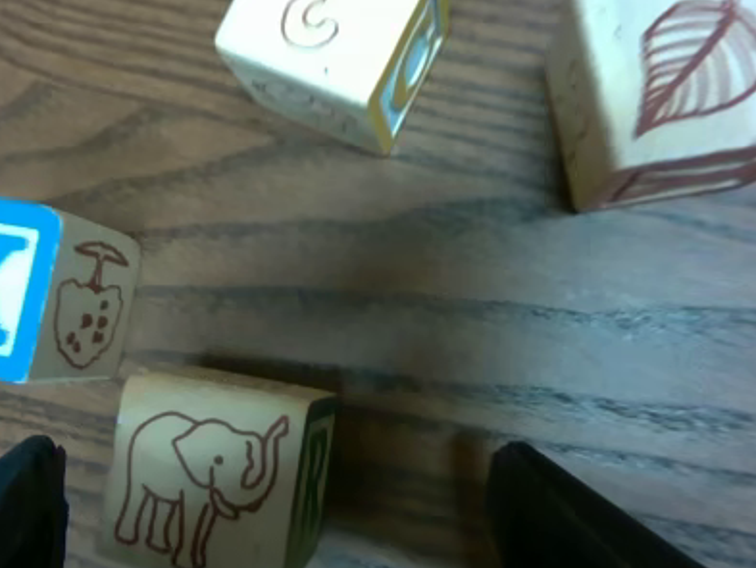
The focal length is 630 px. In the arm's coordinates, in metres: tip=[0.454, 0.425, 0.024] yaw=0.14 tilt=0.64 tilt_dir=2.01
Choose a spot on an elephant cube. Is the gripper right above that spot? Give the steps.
Elephant cube: pixel (224, 436)
Where the gripper would land: (291, 472)
Gap right in the picture ≈ -0.009 m
Gap up in the picture ≈ 0.005 m
Picture right, in the arm's axes = (cos(yaw), sin(yaw)) = (cos(0.14), sin(0.14)) = (0.990, 0.140)
Picture up, in the arm's axes = (-sin(yaw), cos(yaw)) = (-0.140, 0.990)
Move = gap right * picture right + gap up * picture up = -0.009 * (0.990, 0.140) + 0.005 * (-0.140, 0.990) = (-0.010, 0.004) m
New position = tip + move = (0.454, 0.425) + (-0.010, 0.004) = (0.444, 0.429) m
Length of the move = sqrt((-0.010)^2 + 0.004^2) = 0.011 m
Lined up (within 0.02 m)? 0.011 < 0.02, so yes
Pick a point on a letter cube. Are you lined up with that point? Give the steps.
Letter cube: pixel (18, 295)
Where the gripper would land: (291, 472)
Gap right in the picture ≈ -0.048 m
Gap up in the picture ≈ 0.027 m
Picture right, in the arm's axes = (cos(yaw), sin(yaw)) = (cos(0.14), sin(0.14)) = (0.990, 0.140)
Picture up, in the arm's axes = (-sin(yaw), cos(yaw)) = (-0.140, 0.990)
Move = gap right * picture right + gap up * picture up = -0.048 * (0.990, 0.140) + 0.027 * (-0.140, 0.990) = (-0.051, 0.020) m
New position = tip + move = (0.454, 0.425) + (-0.051, 0.020) = (0.403, 0.445) m
Length of the move = sqrt((-0.051)^2 + 0.020^2) = 0.055 m
Lined up (within 0.02 m)? 0.055 >= 0.02, so no
